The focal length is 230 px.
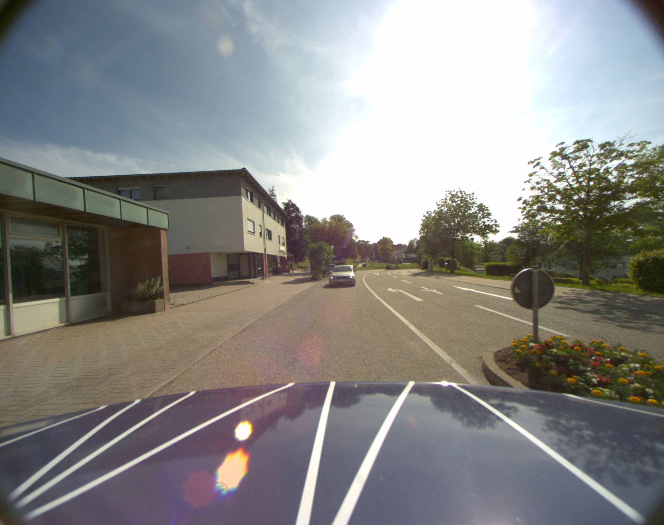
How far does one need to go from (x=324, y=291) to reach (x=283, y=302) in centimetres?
405

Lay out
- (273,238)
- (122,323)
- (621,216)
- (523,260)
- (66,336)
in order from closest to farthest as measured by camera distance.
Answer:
(66,336)
(122,323)
(621,216)
(273,238)
(523,260)

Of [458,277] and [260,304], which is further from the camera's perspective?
[458,277]

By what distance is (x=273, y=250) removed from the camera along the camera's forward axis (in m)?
28.5

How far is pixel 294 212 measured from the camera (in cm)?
5514

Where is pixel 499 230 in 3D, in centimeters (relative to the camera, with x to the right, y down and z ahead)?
(2085, -429, 2934)

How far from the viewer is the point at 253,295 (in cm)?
1267

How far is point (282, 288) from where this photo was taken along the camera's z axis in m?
16.2

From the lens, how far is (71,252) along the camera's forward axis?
22.6 feet

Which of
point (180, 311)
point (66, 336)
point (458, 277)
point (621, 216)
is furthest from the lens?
point (458, 277)

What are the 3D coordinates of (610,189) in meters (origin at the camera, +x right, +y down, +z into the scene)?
(10.85, -2.95, 9.12)

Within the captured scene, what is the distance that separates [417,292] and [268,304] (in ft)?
25.1

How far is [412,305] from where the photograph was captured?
8735 mm

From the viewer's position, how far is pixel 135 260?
7.98m

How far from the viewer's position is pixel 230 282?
19460mm

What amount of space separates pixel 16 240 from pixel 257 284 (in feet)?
46.0

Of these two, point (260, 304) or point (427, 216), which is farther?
point (427, 216)

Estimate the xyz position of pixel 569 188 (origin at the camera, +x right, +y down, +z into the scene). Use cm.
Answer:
(1145, -371, 1133)

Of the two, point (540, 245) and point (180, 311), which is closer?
point (180, 311)

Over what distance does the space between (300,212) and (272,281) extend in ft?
119

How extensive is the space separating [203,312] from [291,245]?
4424 cm

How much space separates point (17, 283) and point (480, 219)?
37.8 meters

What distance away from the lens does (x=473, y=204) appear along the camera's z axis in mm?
32746
